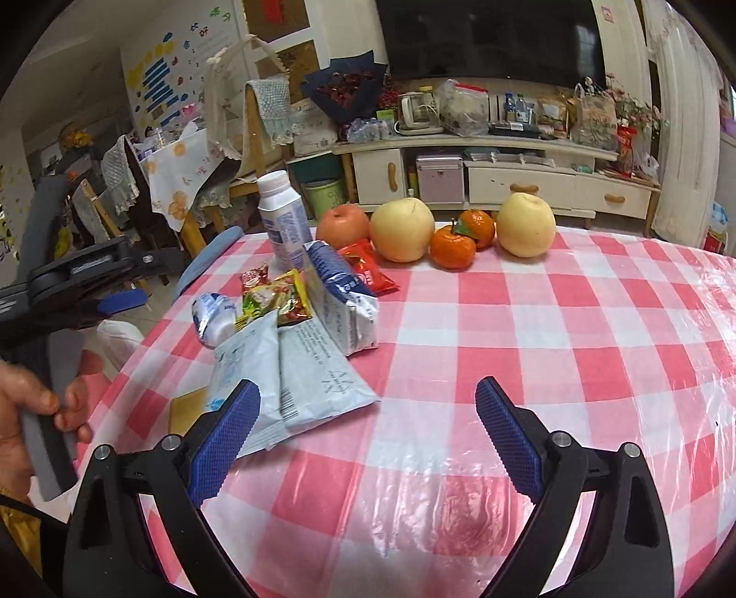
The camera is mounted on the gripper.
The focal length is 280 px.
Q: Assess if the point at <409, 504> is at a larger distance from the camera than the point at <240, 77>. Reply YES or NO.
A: NO
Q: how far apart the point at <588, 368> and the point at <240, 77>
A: It's about 210.9 centimetres.
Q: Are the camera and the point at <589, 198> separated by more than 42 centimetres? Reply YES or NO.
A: YES
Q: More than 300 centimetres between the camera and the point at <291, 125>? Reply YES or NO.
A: NO
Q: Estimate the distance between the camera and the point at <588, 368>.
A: I'd say 18.6 centimetres.
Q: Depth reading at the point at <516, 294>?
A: Around 27.3 centimetres.
